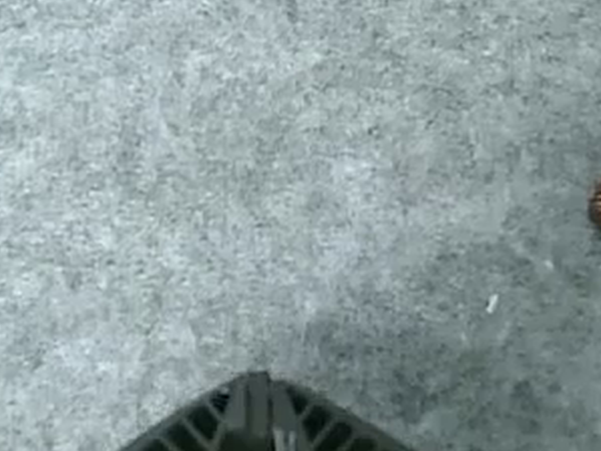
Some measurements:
How far is the spot at pixel (x=113, y=1) from me, looking through this camera? Answer: 19.4 centimeters
From the camera, how far is the spot at pixel (x=491, y=244)? Answer: 16.8 centimeters
depth check: the spot at pixel (x=593, y=5) vs the spot at pixel (x=127, y=419), which is farther Answer: the spot at pixel (x=593, y=5)
